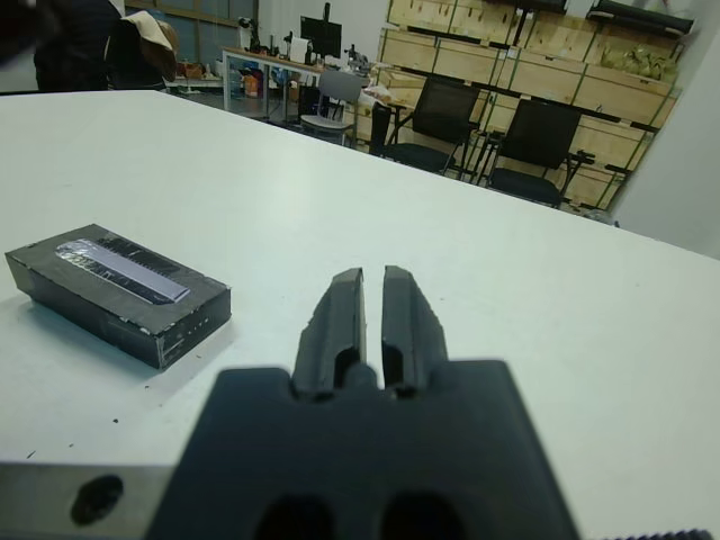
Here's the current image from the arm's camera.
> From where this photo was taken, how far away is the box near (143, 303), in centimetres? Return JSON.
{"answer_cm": 18.0}
